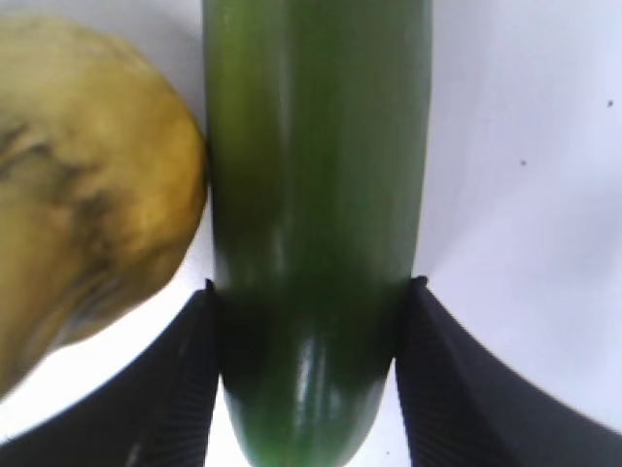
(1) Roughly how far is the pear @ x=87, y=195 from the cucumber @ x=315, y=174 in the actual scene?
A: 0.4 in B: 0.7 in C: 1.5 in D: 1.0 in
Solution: C
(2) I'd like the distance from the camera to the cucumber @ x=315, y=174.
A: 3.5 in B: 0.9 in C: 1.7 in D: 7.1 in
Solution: A
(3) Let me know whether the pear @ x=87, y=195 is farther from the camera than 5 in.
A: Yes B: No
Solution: B
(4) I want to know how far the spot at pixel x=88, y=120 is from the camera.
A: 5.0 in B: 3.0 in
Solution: B
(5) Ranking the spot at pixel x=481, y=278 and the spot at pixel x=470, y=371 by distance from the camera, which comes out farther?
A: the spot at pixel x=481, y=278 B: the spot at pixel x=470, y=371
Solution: A
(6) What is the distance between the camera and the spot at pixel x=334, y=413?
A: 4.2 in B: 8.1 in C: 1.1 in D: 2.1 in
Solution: A
